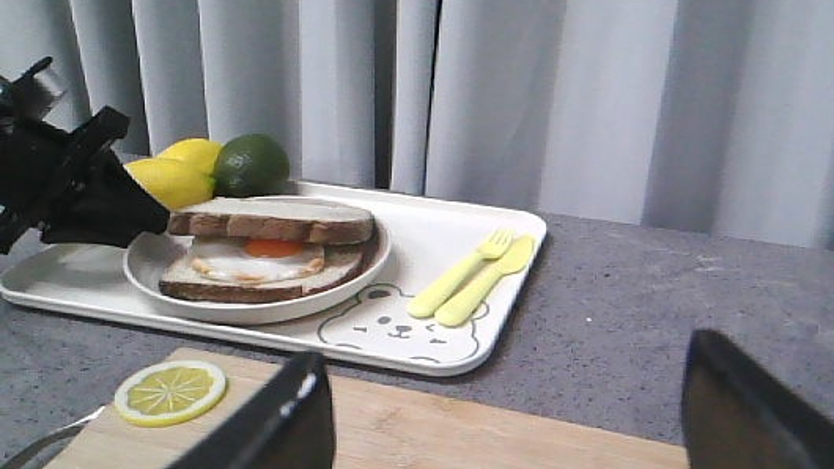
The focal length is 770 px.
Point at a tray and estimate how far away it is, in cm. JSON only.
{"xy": [74, 279], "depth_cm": 59.9}
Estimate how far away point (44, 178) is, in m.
0.535
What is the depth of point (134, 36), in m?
0.874
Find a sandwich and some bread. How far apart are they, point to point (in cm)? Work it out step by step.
Sandwich: pixel (257, 251), depth ≈ 59.1 cm
Bread: pixel (243, 219), depth ≈ 57.6 cm
Offset across the image ≈ 2.5 cm
Depth offset = 59.1 - 57.6 = 1.5 cm
Distance = √(offset across the image² + depth offset²) = √(2.5² + 1.5²) = 2.9 cm
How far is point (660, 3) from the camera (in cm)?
69.4
